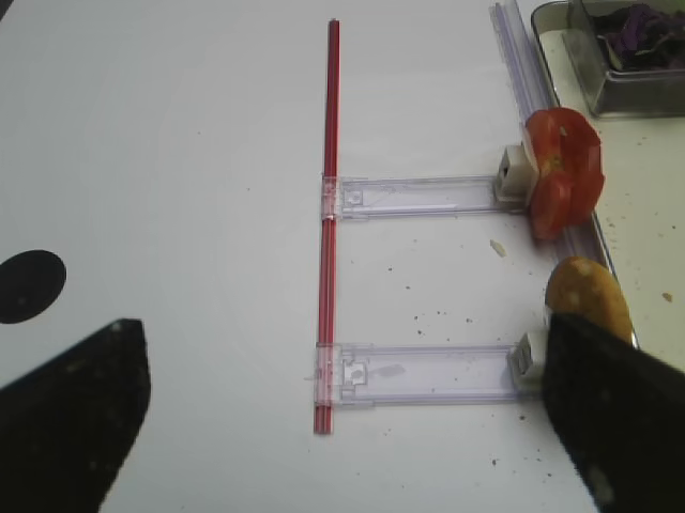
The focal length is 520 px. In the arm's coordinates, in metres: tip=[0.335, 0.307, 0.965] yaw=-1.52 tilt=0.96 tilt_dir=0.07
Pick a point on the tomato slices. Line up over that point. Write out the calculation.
Tomato slices: at (564, 172)
Where the gripper would land: (354, 486)
Error right in the picture ≈ 0.139 m
Error up in the picture ≈ 0.176 m
Picture right, in the arm's axes = (cos(yaw), sin(yaw)) = (cos(-1.52), sin(-1.52)) = (0.051, -0.999)
Picture up, in the arm's axes = (-sin(yaw), cos(yaw)) = (0.999, 0.051)
Move = error right × picture right + error up × picture up = 0.139 × (0.051, -0.999) + 0.176 × (0.999, 0.051) = (0.183, -0.130) m
New position = tip + move = (0.335, 0.307) + (0.183, -0.130) = (0.518, 0.177) m
Distance to move = √(0.183² + (-0.130)²) = 0.224 m
Lined up before the move (within 0.02 m)? 0.224 ≥ 0.02, so no
